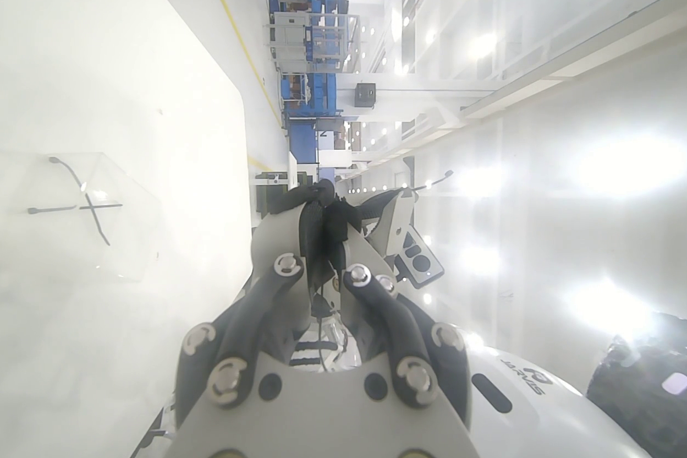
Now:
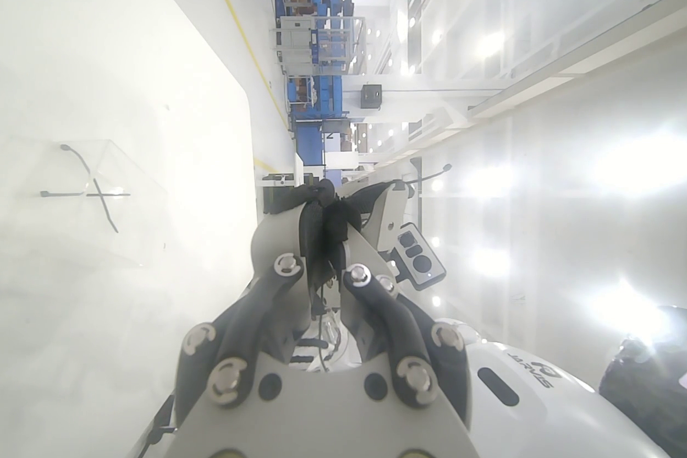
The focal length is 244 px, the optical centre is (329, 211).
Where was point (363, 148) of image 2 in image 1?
[357, 147]
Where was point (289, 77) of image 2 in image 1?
[283, 74]
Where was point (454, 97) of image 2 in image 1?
[447, 97]
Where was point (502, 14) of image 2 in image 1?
[495, 16]
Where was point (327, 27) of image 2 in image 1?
[321, 24]
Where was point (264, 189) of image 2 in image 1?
[257, 188]
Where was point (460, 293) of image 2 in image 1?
[450, 291]
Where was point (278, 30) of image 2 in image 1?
[271, 25]
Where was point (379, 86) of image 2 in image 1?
[373, 84]
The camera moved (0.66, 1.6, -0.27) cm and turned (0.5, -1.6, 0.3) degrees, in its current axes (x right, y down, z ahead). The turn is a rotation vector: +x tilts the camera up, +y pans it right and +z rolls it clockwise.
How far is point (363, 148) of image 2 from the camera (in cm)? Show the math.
Match in image 1: (357, 147)
Lens distortion: small
Without the rotation = (357, 147) rotated by (-0.5, 1.6, -0.3) degrees = (364, 149)
Shift in x = 364 - 363 = 1 px, too small to triangulate
Depth by eye ≈ 618.3 cm
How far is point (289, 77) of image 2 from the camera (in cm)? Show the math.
Match in image 1: (283, 74)
Lens distortion: small
Without the rotation = (283, 74) rotated by (-0.5, 1.6, -0.3) degrees = (290, 78)
Shift in x = 290 - 289 = 1 px, too small to triangulate
Depth by eye ≈ 455.8 cm
